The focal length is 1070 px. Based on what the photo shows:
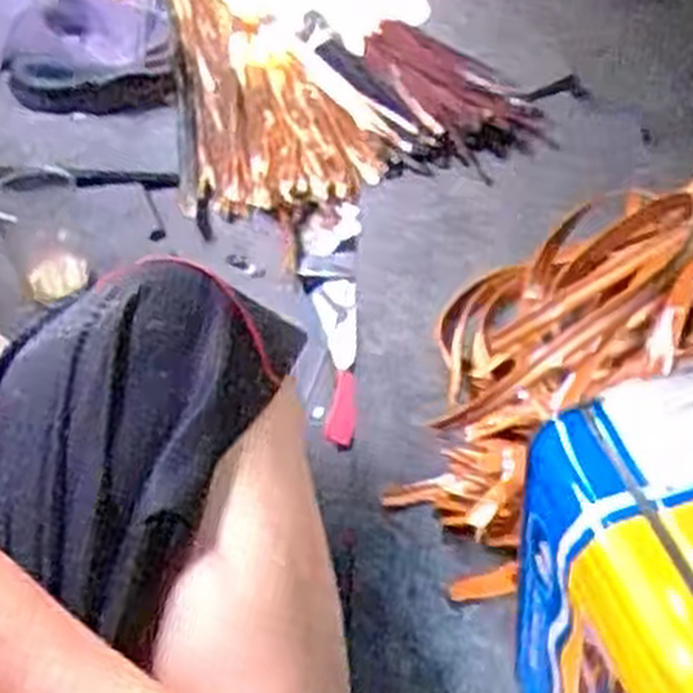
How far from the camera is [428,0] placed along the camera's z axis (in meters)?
1.29

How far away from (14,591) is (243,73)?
827 millimetres

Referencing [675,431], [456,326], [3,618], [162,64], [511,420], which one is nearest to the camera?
[3,618]

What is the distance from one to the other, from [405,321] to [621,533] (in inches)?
16.43

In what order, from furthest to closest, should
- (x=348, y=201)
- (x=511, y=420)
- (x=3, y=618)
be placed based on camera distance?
(x=348, y=201), (x=511, y=420), (x=3, y=618)

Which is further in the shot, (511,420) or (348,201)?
(348,201)

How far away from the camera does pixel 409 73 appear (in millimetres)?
1076

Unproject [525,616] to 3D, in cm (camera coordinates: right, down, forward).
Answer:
(8.7, 13.1, 53.2)

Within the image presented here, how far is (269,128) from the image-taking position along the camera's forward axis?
103.2 centimetres

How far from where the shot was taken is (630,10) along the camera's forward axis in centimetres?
116.8

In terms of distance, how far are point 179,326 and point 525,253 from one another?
359mm

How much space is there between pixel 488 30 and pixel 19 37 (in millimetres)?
533

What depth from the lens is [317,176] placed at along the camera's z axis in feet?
3.19

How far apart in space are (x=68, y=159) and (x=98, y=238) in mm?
153

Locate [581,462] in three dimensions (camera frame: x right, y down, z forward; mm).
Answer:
(96, 47, 439)

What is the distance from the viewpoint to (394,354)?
798 mm

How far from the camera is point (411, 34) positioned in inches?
45.17

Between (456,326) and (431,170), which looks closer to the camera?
(456,326)

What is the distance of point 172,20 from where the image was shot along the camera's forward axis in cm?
121.6

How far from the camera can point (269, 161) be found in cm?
96.1

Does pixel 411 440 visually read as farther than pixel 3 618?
Yes

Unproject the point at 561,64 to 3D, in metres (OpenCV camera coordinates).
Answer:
(0.236, -0.311, 1.160)

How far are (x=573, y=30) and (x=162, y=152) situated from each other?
1.595 ft
